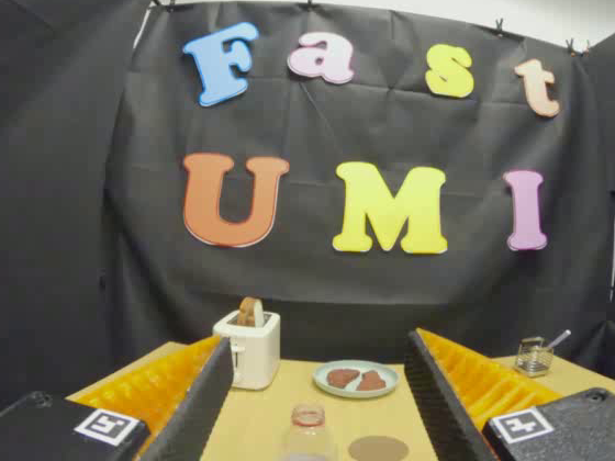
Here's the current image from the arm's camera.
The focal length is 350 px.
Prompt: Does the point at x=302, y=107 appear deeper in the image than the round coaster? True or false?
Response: True.

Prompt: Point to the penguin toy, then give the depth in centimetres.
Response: No penguin toy visible.

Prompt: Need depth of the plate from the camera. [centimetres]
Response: 79.9 cm.

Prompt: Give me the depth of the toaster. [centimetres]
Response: 70.3 cm.

